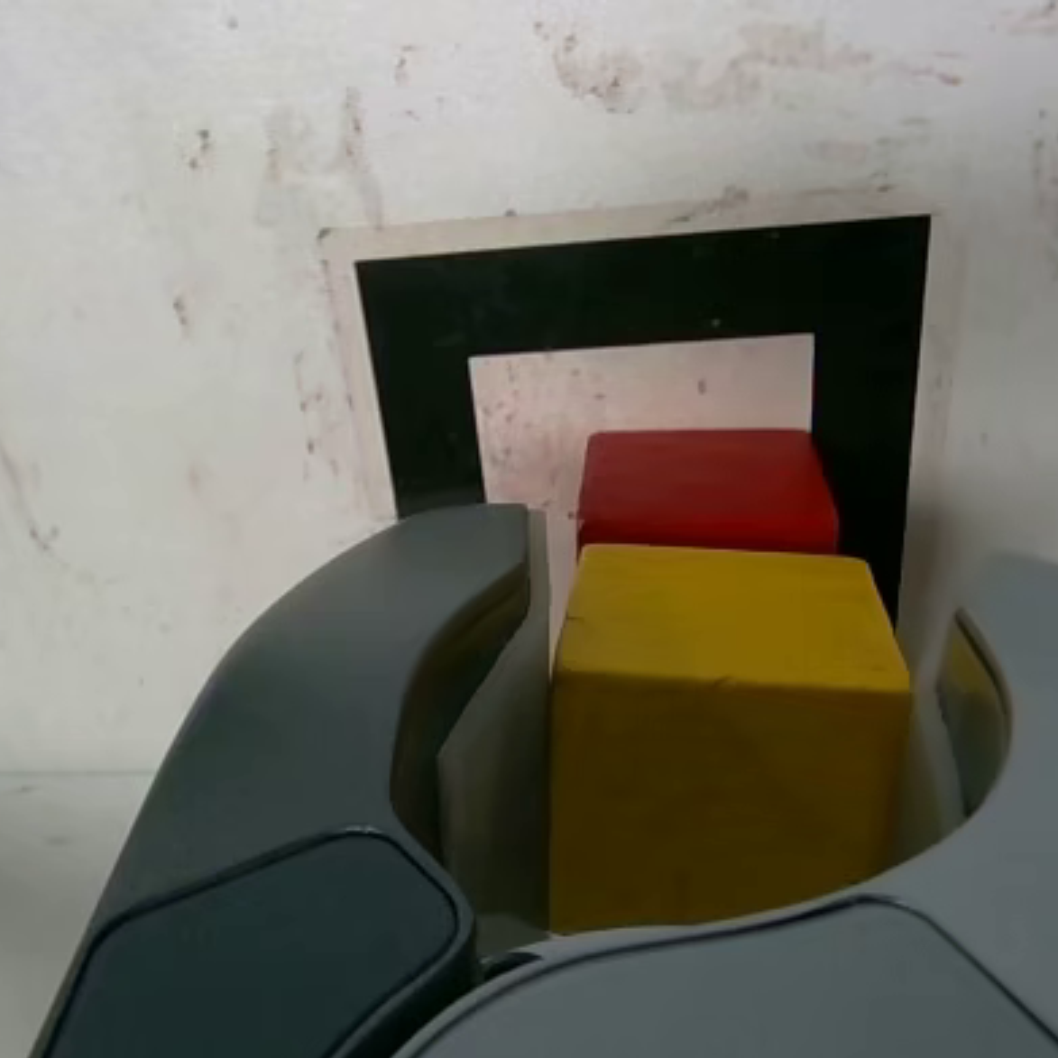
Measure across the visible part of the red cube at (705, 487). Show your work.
Physical span ~ 3.9 cm
Opposite edges: (584, 483), (830, 492)
Span in pixels = sqrt((830 - 584)**2 + (492 - 483)**2) = 246 px
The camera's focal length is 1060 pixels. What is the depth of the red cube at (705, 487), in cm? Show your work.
Depth = focal length * physical span / span in pixels = 1060 * 3.9 / 246 = 16.8 cm
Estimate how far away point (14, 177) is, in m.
0.181
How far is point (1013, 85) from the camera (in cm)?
16.1
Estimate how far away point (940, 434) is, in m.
0.191
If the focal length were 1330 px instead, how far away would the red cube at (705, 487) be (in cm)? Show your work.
Depth = focal length * physical span / span in pixels = 1330 * 3.9 / 246 = 21.1 cm
